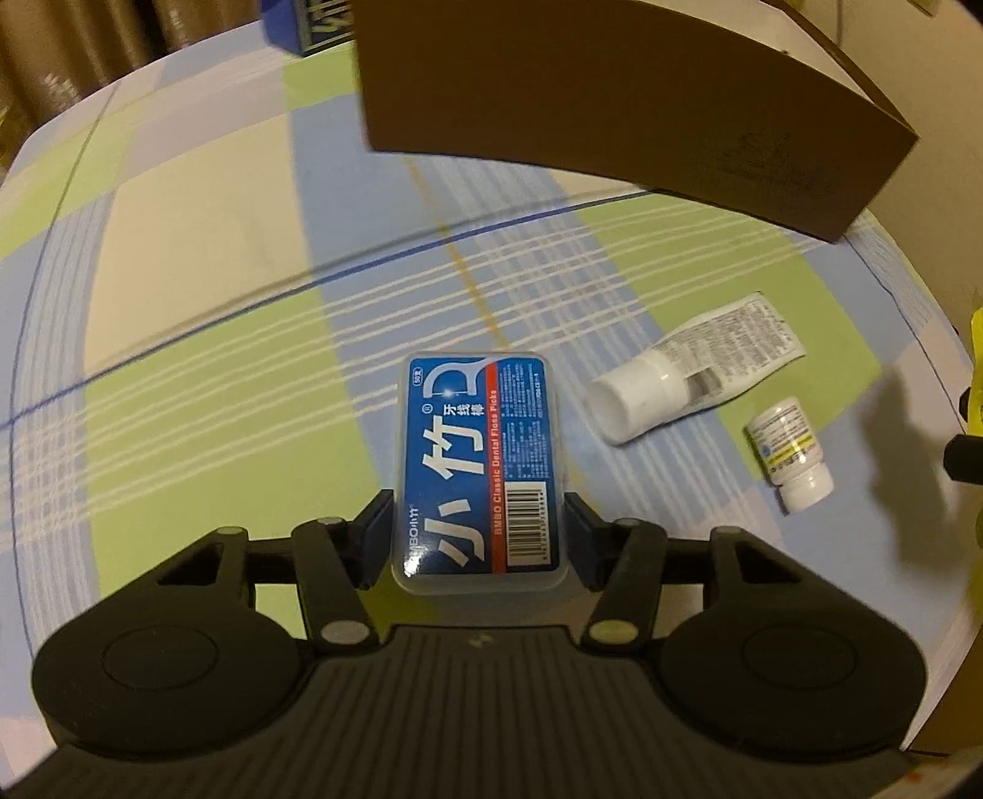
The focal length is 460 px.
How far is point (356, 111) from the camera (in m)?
0.270
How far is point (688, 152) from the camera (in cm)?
21.6
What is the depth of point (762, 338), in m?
0.199
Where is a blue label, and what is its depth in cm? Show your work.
Position in the image: (479, 492)
Edges: (405, 467), (551, 462)
Apparent span = sqrt((551 - 405)**2 + (467 - 462)**2) = 146 px
True span ~ 4.5 cm
Depth = focal length * true span / apparent span = 460 * 4.5 / 146 = 14.2 cm
